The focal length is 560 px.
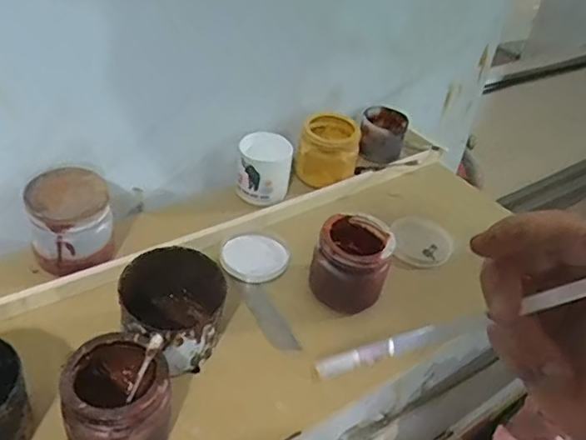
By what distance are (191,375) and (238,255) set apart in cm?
11.1

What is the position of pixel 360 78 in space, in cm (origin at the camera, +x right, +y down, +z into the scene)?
(7.5, -15.7, 61.6)

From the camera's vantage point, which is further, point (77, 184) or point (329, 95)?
point (329, 95)

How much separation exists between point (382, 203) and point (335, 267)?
15.3 cm

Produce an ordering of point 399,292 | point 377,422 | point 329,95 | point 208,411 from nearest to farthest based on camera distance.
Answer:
point 208,411 < point 399,292 < point 329,95 < point 377,422

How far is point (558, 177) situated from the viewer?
2443 mm

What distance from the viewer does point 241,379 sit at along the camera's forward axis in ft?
1.199

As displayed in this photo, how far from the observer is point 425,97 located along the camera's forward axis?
0.660 m

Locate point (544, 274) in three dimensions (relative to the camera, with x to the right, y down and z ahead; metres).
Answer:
(0.125, 0.027, 0.276)

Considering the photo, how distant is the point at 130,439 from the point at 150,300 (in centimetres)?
11.7

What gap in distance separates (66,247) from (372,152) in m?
0.317

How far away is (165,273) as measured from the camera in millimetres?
394

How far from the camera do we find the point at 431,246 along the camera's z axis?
470 mm

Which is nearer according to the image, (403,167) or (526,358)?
(526,358)

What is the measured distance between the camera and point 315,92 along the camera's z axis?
1.932ft

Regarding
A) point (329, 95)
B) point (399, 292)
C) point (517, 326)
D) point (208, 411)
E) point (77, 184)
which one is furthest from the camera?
point (329, 95)

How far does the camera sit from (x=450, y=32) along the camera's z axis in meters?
0.494

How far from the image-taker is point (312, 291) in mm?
419

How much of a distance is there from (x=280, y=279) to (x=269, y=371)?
0.080 metres

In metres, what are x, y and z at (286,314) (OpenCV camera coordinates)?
(-0.005, 0.069, 0.404)

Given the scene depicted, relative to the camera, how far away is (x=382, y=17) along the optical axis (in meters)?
0.515

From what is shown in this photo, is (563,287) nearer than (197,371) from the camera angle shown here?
Yes

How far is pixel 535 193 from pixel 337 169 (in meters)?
2.107
